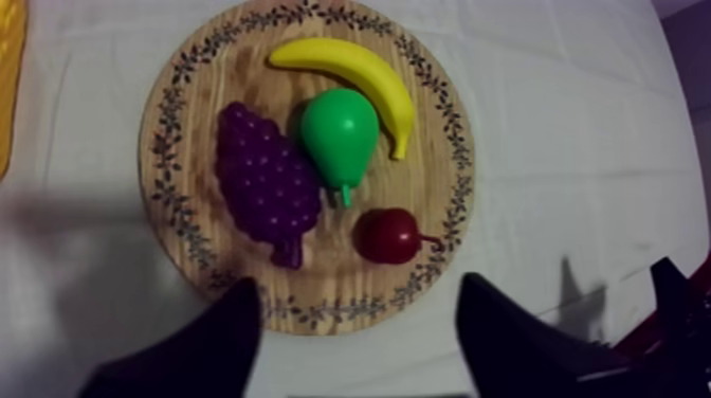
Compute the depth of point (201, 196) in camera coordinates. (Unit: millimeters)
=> The depth is 322 millimeters.
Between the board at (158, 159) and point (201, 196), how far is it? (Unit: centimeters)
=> My estimate is 4.8 centimeters.
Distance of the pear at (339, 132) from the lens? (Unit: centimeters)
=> Its depth is about 32.1 centimeters.
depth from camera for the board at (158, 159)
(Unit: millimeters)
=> It's 307 millimeters away.
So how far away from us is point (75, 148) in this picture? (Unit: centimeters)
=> About 29.0 centimeters from the camera.
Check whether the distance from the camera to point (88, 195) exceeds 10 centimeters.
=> Yes
